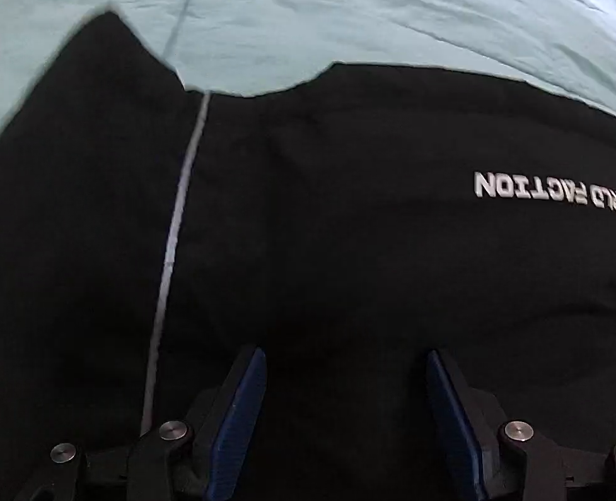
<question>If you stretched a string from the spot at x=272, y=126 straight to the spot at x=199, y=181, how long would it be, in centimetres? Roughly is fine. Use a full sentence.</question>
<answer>The spot at x=272, y=126 and the spot at x=199, y=181 sit about 4 cm from each other.</answer>
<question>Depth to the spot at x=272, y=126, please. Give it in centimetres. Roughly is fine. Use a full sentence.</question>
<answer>In camera coordinates, the spot at x=272, y=126 has a depth of 15 cm.</answer>
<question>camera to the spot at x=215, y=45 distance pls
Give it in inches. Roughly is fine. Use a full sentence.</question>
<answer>The spot at x=215, y=45 has a depth from the camera of 9 in.</answer>
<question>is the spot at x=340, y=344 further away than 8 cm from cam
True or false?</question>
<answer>True</answer>
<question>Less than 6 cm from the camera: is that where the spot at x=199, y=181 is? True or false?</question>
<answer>False</answer>
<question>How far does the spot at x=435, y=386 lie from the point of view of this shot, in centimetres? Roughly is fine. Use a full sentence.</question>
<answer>The z-distance from the camera to the spot at x=435, y=386 is 9 cm.</answer>
